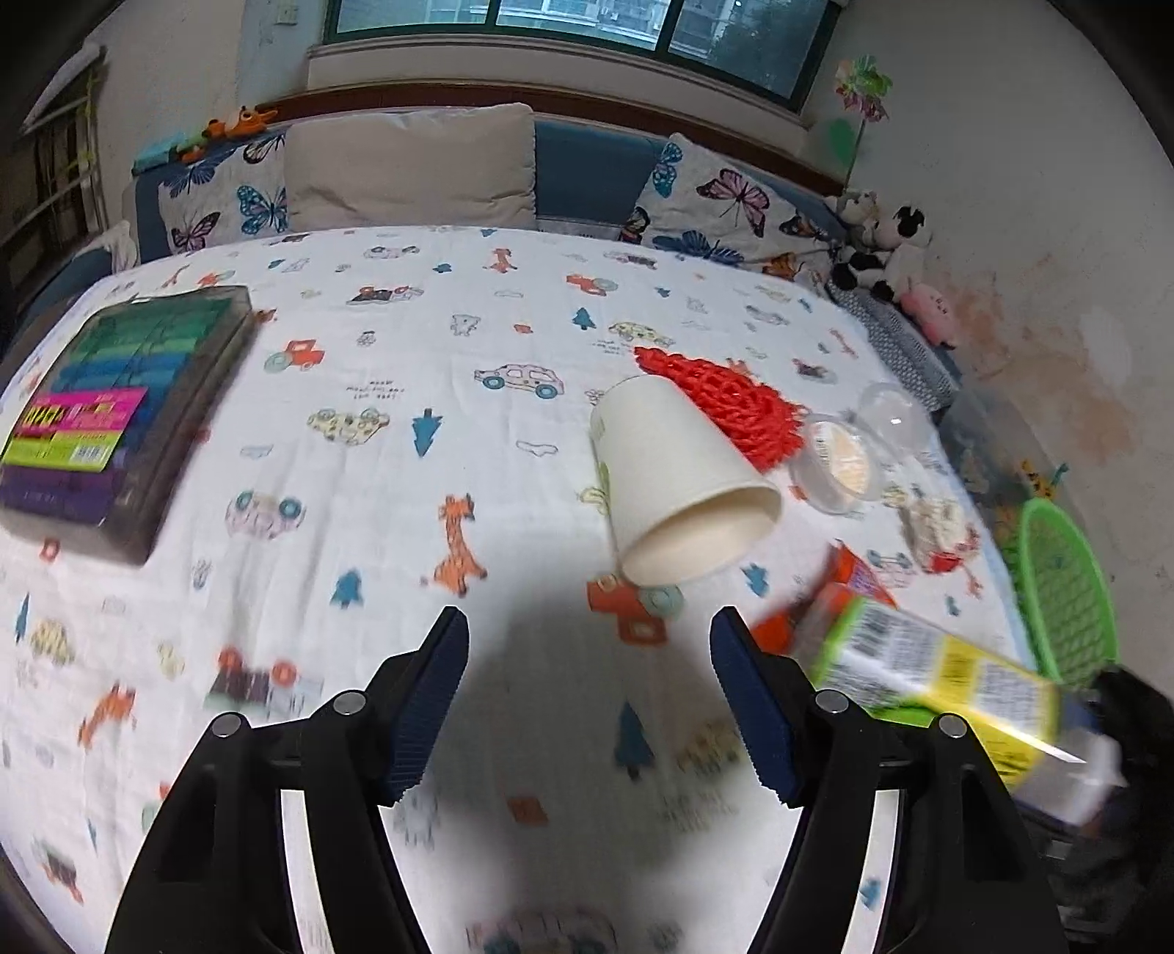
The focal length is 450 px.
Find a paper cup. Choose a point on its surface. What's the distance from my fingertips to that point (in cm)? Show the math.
Where the fingertips would meet: at (584, 617), depth ~ 13.1 cm
Paper cup: at (695, 494), depth ~ 15.9 cm
Forward = object depth - fingertip depth = 15.9 - 13.1 = 2.8 cm
Right of the fingertips ~ 4.0 cm
Down from the fingertips ~ -3.7 cm
Total distance = sqrt(forward**2 + right**2 + down**2) = sqrt(2.8**2 + 4.0**2 + (-3.7)**2) = 6.1 cm
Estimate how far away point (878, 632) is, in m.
0.147
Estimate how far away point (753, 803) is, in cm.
15.2
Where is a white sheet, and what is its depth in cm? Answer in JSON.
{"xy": [523, 816], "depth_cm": 13.7}
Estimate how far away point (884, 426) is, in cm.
29.4
